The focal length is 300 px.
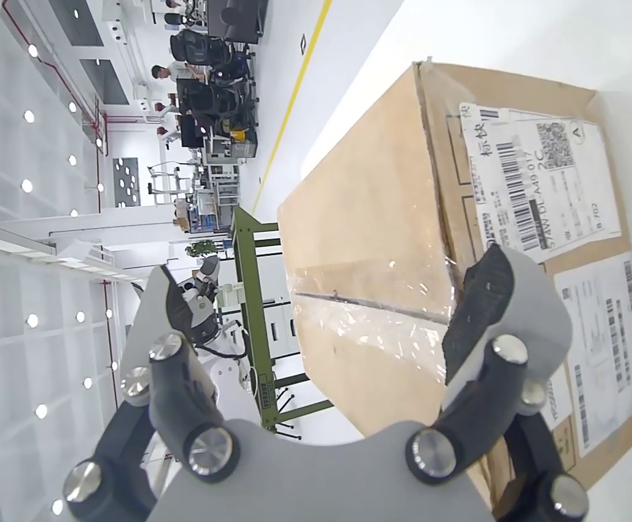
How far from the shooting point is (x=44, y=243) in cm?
490.0

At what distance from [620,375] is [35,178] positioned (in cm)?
675.1

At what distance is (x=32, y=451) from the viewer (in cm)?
416.9

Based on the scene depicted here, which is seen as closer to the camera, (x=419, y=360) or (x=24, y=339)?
(x=419, y=360)

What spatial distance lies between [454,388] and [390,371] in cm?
11.8

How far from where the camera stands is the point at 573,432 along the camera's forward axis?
5.43 inches

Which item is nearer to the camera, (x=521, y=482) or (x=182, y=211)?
(x=521, y=482)

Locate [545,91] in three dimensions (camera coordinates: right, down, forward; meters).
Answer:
(0.129, -0.095, 0.145)

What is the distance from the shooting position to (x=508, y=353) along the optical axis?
7.0 cm

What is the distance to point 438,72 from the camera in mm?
123

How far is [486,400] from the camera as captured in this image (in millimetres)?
64

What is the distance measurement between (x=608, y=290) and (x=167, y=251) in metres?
7.168

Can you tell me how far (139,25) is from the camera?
14.731 ft

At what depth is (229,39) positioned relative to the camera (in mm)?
3064

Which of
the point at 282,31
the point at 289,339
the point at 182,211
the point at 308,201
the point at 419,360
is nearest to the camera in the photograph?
the point at 419,360

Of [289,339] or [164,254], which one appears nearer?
[289,339]

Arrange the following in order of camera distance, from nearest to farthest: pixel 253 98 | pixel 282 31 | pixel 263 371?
pixel 263 371 < pixel 282 31 < pixel 253 98

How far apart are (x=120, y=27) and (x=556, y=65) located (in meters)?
6.450

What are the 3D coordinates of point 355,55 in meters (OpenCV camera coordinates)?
(0.212, -1.149, 1.540)

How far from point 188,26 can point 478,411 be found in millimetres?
4771

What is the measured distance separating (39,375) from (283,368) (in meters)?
5.009

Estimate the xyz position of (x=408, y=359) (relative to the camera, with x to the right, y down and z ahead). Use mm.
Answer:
(53, 58, 168)

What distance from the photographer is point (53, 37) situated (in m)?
4.655
